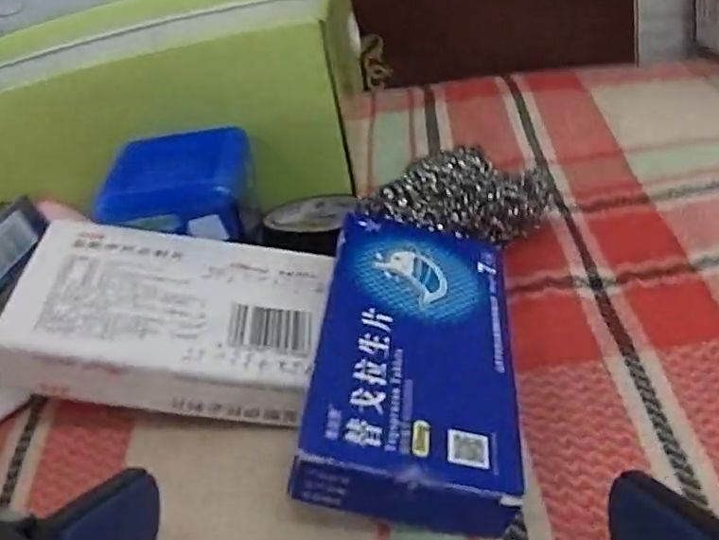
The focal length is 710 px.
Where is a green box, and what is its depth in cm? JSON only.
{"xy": [96, 107], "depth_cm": 26.8}
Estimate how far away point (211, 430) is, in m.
0.21
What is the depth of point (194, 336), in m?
0.20
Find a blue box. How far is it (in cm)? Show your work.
Pixel: (412, 377)
Edges: (315, 354), (516, 398)
Apparent size = √((516 - 315)² + (398 - 354)²) = 206 px
Physical size ≈ 5.4 cm
Distance = focal length × physical size / apparent size = 710 × 5.4 / 206 = 18.6 cm
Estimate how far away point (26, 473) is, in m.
0.20
